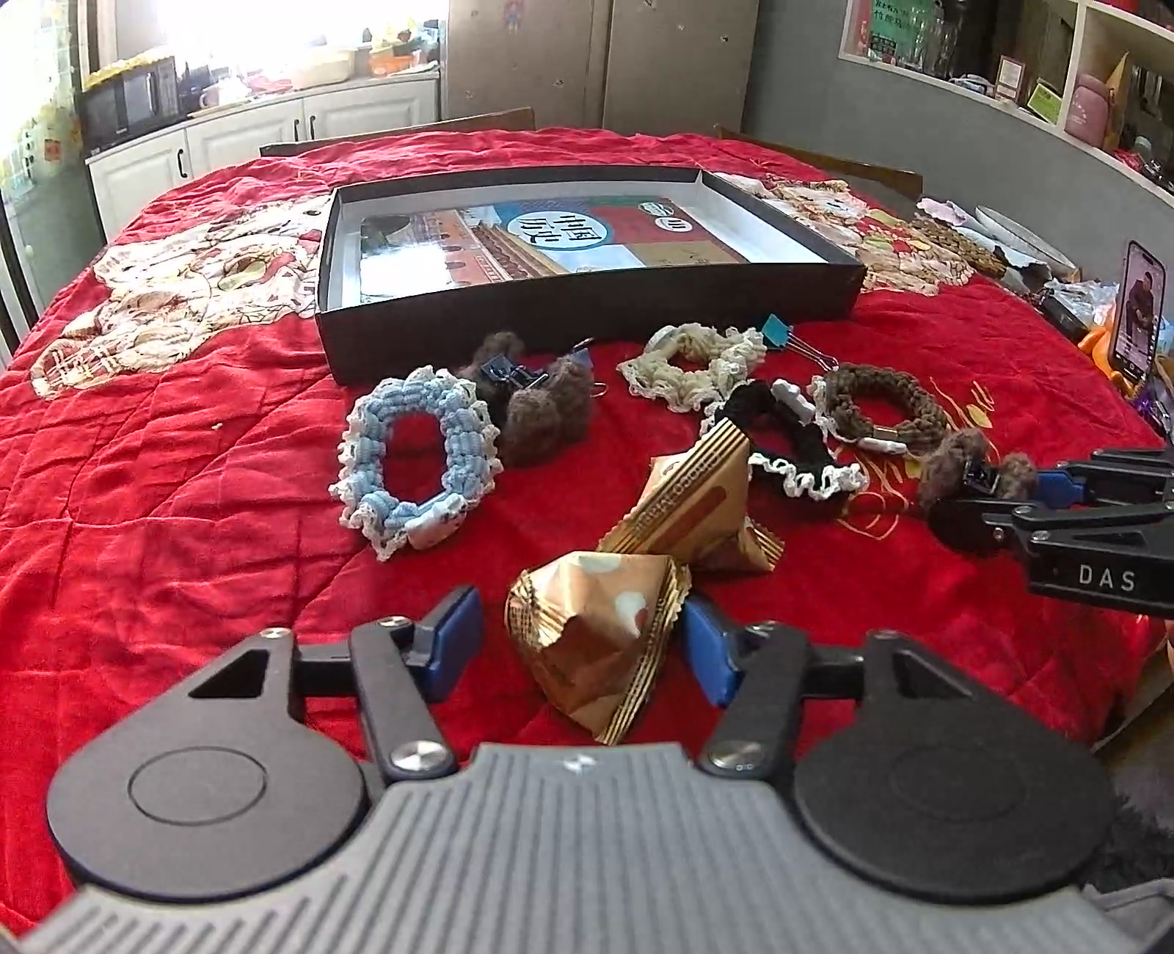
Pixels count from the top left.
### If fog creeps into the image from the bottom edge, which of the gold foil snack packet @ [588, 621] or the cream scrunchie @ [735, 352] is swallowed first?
The gold foil snack packet.

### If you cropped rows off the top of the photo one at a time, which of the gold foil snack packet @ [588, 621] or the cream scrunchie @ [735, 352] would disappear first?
The cream scrunchie.

